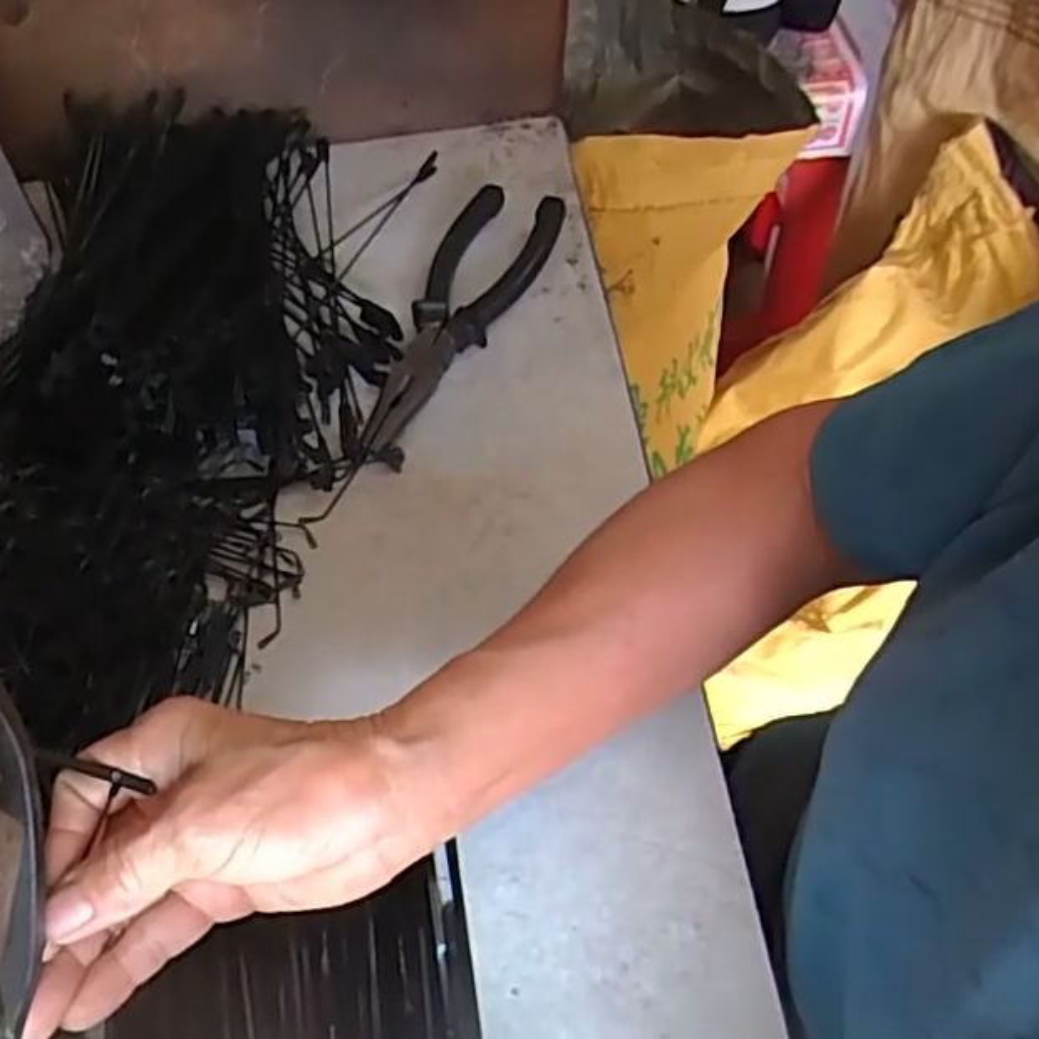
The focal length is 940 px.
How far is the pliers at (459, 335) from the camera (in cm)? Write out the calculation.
Opposite edges: (547, 195), (377, 460)
Real size parallel to the image plane ≈ 16.0 cm
Size in the image = √((547 - 377)² + (460 - 195)²) = 315 px
Distance = focal length × real size / size in the image = 940 × 16.0 / 315 = 47.7 cm
